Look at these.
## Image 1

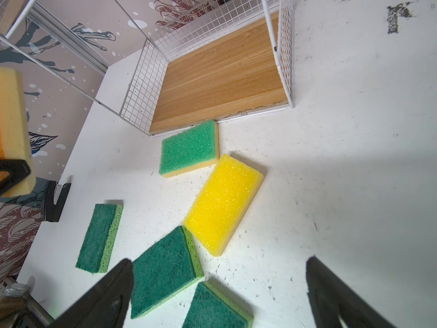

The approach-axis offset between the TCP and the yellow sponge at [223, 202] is one hundred thirty-six millimetres.
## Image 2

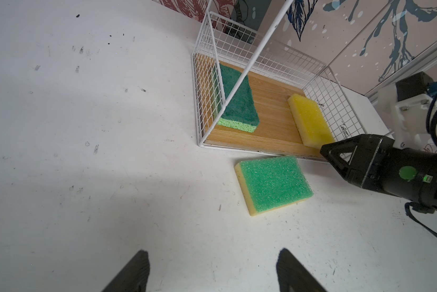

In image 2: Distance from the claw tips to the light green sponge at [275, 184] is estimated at one hundred ninety millimetres.
